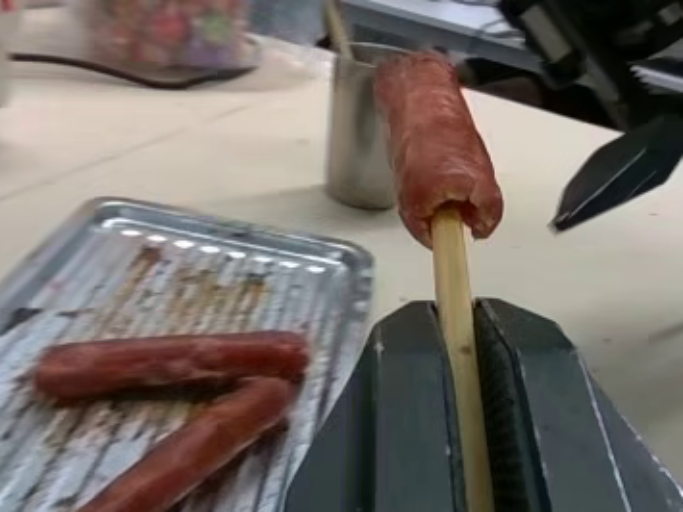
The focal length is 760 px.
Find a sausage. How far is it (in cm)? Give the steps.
Position in the image: (237, 420)
Edges: (156, 444), (192, 490)
Size in the image = √((192 − 156)² + (490 − 444)²) = 58 px
Actual size ≈ 1.6 cm
Distance = focal length × actual size / size in the image = 760 × 1.6 / 58 = 21.0 cm
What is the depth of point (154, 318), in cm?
30.3
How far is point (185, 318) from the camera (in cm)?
30.7
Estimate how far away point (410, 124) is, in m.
0.14
